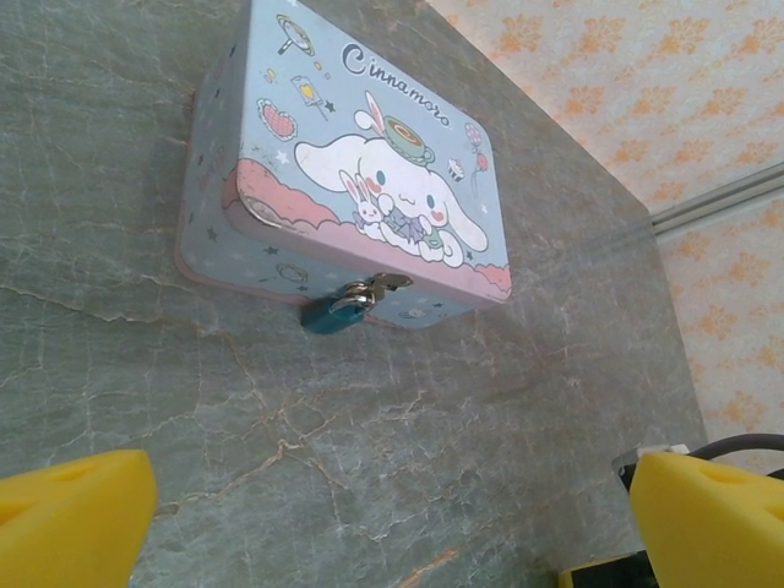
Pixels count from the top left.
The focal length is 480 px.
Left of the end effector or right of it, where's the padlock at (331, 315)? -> left
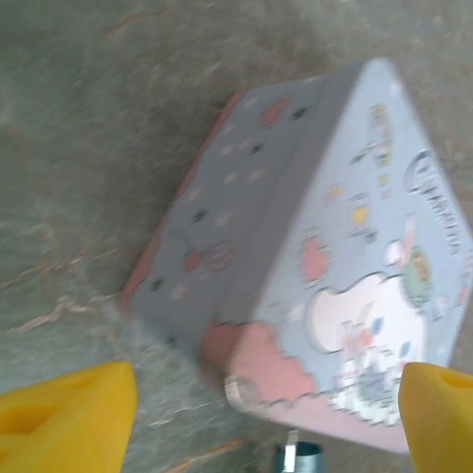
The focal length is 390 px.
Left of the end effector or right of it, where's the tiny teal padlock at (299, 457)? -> right
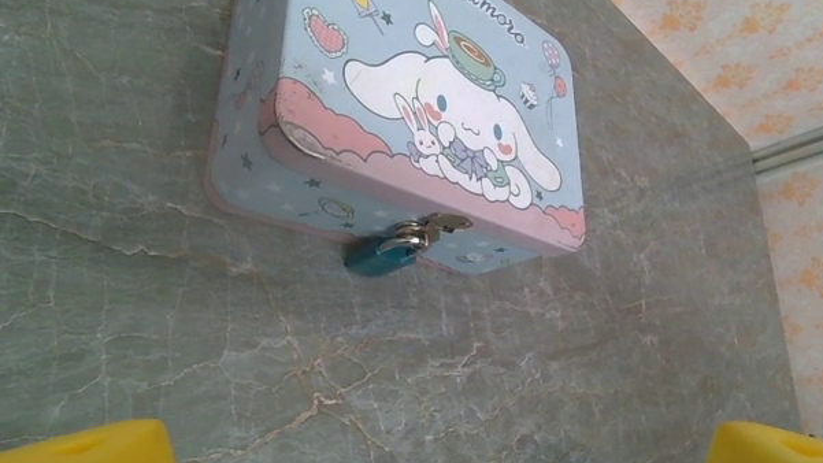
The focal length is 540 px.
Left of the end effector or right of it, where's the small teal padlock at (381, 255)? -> left
